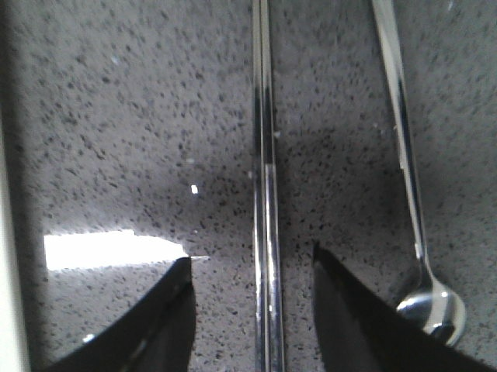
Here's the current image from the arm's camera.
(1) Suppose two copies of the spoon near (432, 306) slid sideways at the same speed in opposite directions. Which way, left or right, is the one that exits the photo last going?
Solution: left
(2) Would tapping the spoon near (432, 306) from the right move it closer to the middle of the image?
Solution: yes
